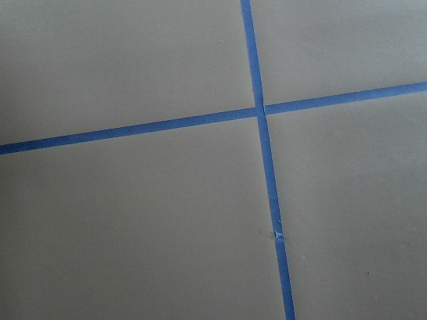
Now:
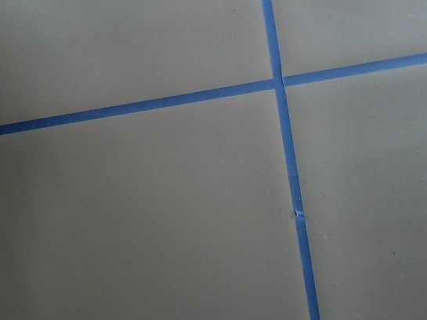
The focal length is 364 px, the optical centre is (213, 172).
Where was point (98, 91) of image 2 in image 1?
[89, 115]
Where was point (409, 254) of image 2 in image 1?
[382, 275]
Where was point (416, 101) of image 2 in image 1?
[389, 130]
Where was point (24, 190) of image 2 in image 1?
[15, 208]
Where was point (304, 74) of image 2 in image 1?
[284, 103]
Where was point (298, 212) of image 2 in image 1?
[278, 234]
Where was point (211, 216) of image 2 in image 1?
[195, 236]
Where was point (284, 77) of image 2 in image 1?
[266, 105]
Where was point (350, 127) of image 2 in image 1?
[327, 154]
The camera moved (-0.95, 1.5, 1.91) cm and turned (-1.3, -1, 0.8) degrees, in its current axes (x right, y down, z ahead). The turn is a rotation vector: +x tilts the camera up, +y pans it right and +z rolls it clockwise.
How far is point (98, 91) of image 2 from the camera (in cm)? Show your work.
In image 1: (89, 115)
Lens distortion: small
Corrected for the turn = (89, 115) rotated by (1.3, 1, -0.8) degrees = (95, 109)
Disparity in y = 109 - 91 = 18 px
Pixels from centre = 109 - 172 = -63 px
Depth = (focal length * move down - pixels from centre * move ahead) / disparity = (364 * 1.5 - (-63) * 1.91) / 18 = (546 - (-120.33)) / 18 = 666.33 / 18 = 37.0 cm
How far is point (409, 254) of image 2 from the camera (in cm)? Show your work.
In image 1: (382, 275)
Lens distortion: small
Corrected for the turn = (382, 275) rotated by (1.3, 1, -0.8) degrees = (390, 265)
Disparity in x = 390 - 409 = -19 px
Pixels from centre = 390 - 213 = 177 px
Depth = (focal length * move right - pixels from centre * move ahead) / disparity = (364 * (-0.95) - 177 * 1.91) / (-19) = (-345.8 - 338.07) / (-19) = -683.87 / (-19) = 36.0 cm
